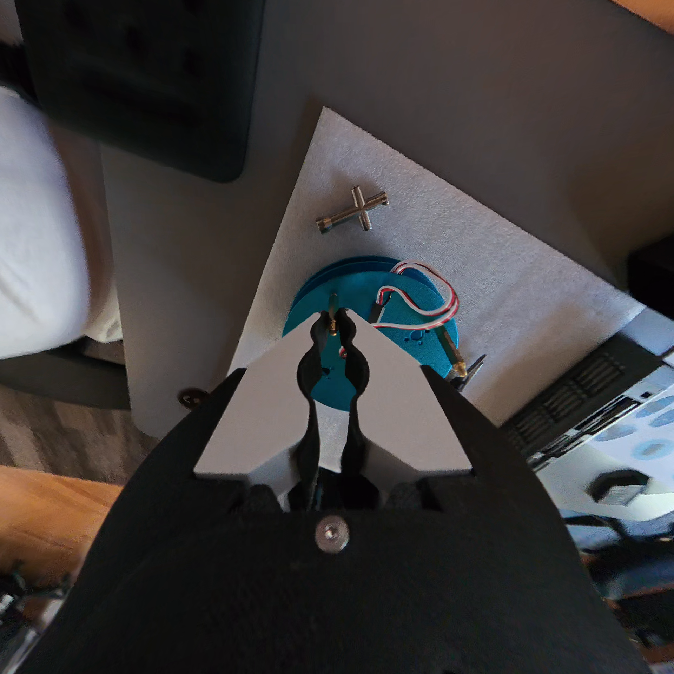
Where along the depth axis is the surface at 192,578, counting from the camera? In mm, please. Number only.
45
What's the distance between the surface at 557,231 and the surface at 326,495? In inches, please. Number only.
21.6
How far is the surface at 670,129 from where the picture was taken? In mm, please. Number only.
161
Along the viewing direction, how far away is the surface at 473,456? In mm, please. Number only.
67
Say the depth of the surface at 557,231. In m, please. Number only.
0.194
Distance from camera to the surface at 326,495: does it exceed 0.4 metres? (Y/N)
Y
